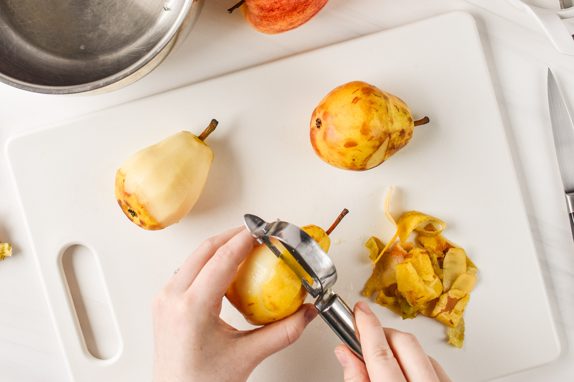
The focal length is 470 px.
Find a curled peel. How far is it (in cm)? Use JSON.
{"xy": [409, 225], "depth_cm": 37.6}
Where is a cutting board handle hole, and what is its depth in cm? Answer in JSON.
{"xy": [90, 301], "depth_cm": 39.8}
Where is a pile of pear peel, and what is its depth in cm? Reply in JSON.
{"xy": [421, 273], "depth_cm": 37.7}
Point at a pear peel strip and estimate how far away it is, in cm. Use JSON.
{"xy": [392, 221], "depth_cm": 37.9}
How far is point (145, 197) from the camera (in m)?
0.345
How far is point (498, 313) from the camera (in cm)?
39.5
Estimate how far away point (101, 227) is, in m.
0.392
